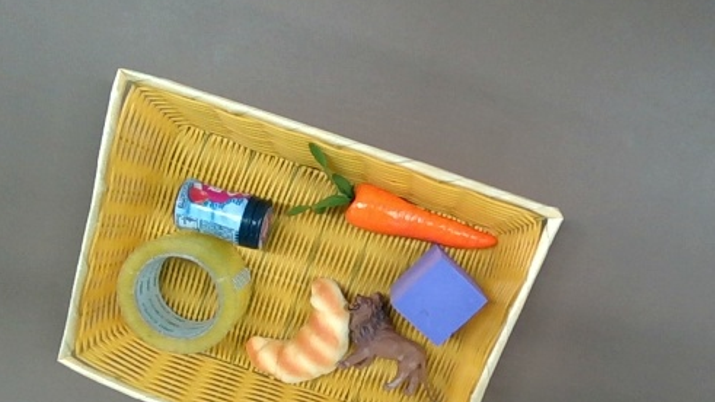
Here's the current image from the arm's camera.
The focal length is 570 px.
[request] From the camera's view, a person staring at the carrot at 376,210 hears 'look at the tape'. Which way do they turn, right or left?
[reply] Left.
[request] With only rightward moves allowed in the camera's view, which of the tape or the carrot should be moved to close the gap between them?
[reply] The tape.
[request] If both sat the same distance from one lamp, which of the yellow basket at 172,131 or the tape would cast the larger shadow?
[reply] The yellow basket.
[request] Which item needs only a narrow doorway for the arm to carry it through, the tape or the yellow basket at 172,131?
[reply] The tape.
